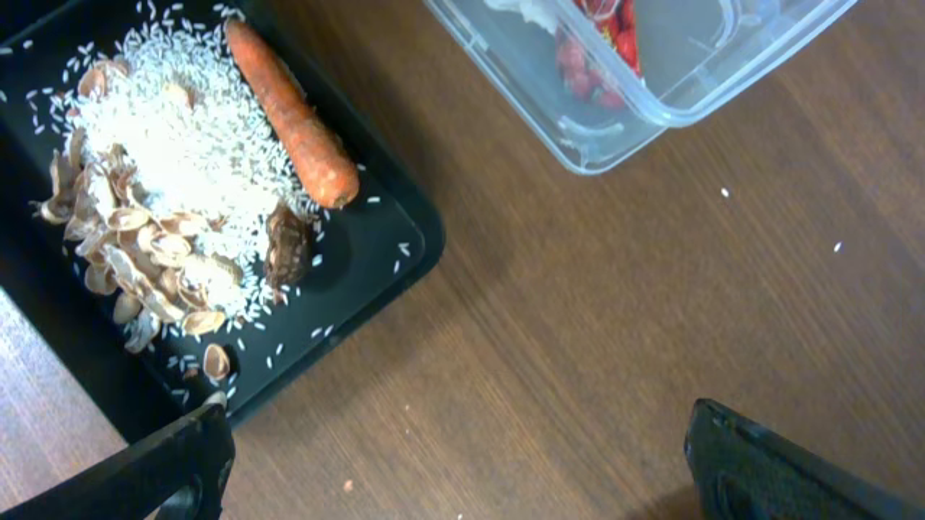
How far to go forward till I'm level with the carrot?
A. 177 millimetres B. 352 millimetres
A. 177 millimetres
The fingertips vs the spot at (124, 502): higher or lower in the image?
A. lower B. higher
B. higher
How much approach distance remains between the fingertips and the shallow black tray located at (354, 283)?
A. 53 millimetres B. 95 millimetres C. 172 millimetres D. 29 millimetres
C. 172 millimetres
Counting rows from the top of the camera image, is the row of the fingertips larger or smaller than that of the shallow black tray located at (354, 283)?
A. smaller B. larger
B. larger
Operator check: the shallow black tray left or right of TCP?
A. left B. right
A. left
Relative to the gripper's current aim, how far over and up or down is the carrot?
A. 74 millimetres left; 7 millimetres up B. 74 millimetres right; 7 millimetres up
A. 74 millimetres left; 7 millimetres up
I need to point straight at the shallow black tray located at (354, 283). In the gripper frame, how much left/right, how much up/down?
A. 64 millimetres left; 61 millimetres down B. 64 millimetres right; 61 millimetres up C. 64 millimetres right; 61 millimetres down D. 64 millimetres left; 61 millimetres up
A. 64 millimetres left; 61 millimetres down
